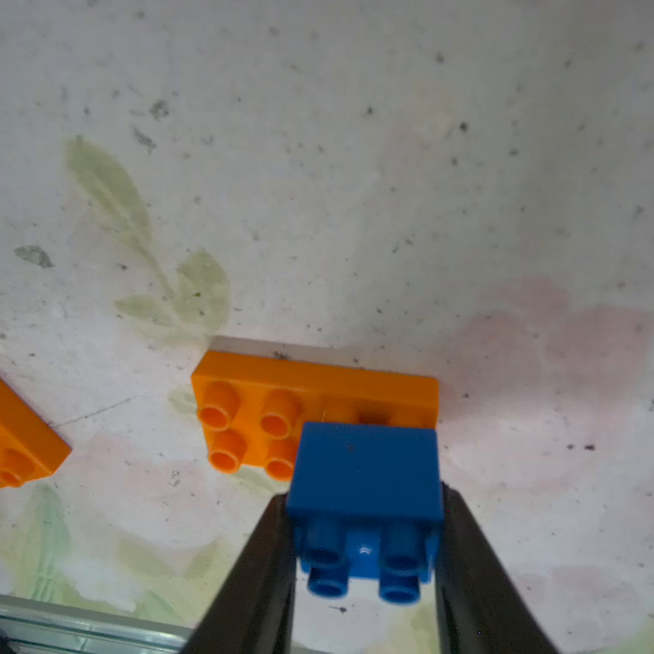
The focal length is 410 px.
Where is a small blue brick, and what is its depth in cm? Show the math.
Location: (362, 506)
Edges: (285, 506), (443, 518)
Apparent span = sqrt((443 - 285)^2 + (518 - 506)^2) = 158 px
True span ≈ 3.2 cm
Distance from the camera = focal length * true span / apparent span = 410 * 3.2 / 158 = 8.3 cm
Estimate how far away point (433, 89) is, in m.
0.074
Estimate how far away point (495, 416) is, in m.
0.109
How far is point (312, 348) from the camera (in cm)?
10.7
